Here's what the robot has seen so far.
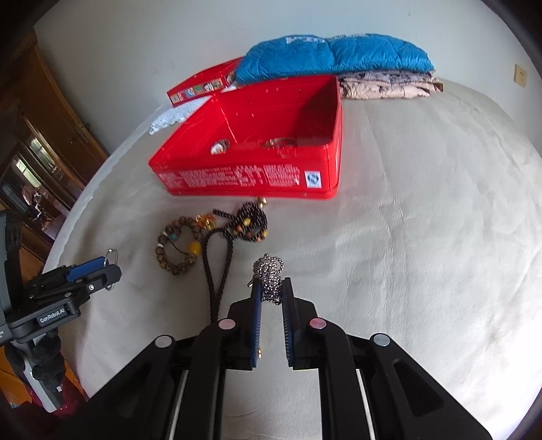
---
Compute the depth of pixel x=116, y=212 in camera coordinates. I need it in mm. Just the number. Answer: 336
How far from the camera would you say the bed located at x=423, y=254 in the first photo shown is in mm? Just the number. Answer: 154
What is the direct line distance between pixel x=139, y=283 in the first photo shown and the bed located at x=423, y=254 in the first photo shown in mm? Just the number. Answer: 320
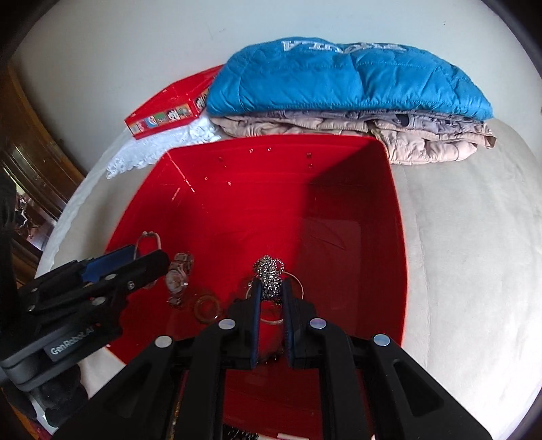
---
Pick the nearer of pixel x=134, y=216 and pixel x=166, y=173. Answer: pixel x=134, y=216
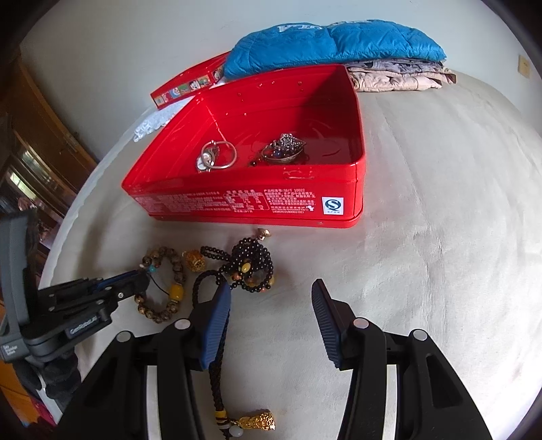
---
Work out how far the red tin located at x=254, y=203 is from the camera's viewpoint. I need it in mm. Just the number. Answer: 162
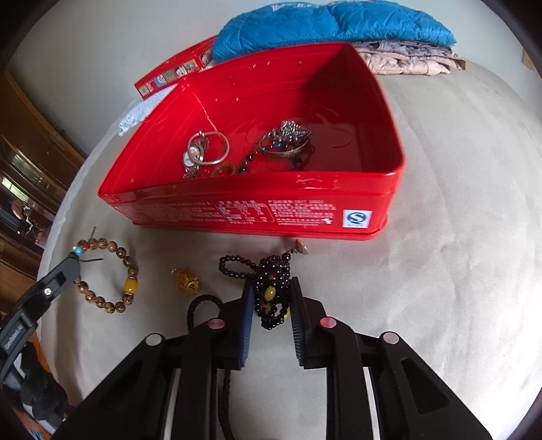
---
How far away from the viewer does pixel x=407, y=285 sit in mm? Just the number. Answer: 110
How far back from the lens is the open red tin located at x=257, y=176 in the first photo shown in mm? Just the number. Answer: 214
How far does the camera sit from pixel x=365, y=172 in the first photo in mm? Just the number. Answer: 223
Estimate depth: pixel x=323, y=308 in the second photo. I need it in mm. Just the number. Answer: 160
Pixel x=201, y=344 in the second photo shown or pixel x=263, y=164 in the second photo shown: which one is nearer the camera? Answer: pixel x=201, y=344 in the second photo shown
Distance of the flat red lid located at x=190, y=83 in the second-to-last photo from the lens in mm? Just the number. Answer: 415
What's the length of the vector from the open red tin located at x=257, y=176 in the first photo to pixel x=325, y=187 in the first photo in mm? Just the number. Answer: 71
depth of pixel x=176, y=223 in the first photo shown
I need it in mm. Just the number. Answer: 246
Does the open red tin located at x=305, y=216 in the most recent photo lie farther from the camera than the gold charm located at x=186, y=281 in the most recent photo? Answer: no
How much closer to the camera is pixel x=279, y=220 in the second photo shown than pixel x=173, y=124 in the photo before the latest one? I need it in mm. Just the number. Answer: 40
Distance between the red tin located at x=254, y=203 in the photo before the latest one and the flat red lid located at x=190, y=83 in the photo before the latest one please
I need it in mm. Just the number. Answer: 486
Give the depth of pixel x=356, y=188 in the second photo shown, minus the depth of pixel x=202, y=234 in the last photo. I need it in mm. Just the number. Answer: 38
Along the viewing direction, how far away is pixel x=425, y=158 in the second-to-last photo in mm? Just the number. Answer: 173
